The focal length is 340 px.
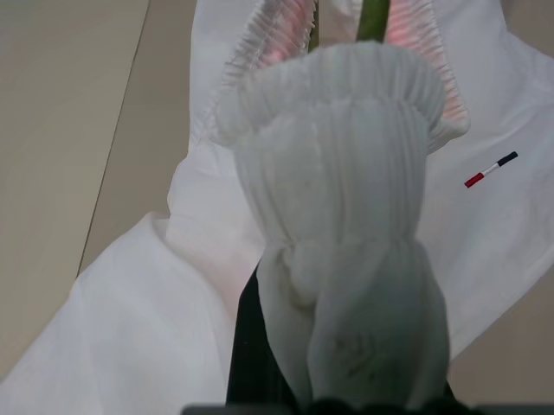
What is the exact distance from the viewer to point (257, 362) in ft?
0.209

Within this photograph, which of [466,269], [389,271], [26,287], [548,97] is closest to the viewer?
[389,271]

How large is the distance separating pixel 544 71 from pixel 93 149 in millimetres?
366

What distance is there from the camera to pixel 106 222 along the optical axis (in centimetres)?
27.0

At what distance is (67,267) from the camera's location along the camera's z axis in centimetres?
26.3

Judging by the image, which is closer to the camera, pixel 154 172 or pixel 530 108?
pixel 530 108

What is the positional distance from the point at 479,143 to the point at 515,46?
94mm

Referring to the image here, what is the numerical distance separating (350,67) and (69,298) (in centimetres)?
26.1

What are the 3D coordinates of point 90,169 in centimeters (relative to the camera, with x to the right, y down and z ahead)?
(-17.0, -3.5, 31.1)

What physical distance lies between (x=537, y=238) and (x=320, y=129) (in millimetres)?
154

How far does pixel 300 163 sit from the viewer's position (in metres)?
0.072

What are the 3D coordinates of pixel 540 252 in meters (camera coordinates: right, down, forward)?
(0.126, 0.021, 0.160)

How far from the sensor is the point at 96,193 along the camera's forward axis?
0.957ft

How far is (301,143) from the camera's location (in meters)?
0.072

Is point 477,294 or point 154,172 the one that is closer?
point 477,294

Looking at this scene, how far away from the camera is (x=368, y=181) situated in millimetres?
68

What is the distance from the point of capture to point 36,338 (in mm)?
240
